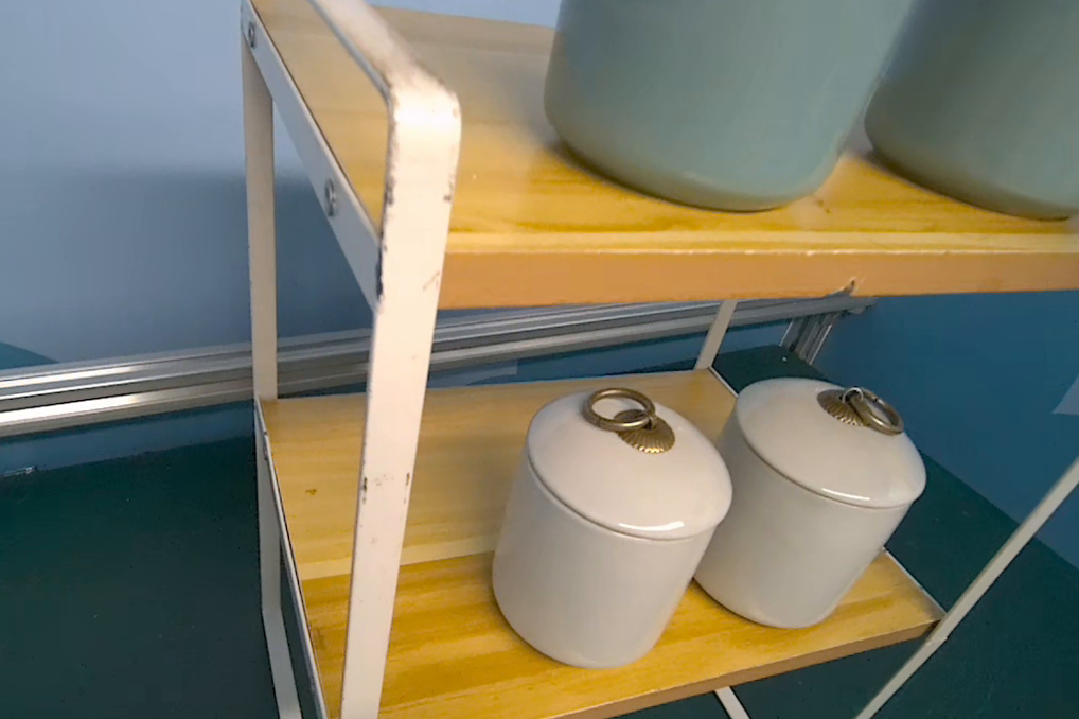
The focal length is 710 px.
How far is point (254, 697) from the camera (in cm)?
40.4
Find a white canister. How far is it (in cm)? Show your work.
Location: (619, 496)
Edges: (536, 647), (660, 406)
Span in pixels = sqrt((660 - 536)^2 + (647 - 406)^2) = 271 px
Real span ≈ 9.5 cm
Distance = focal length * real span / span in pixels = 710 * 9.5 / 271 = 24.9 cm
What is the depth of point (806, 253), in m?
0.155
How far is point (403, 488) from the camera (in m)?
0.155
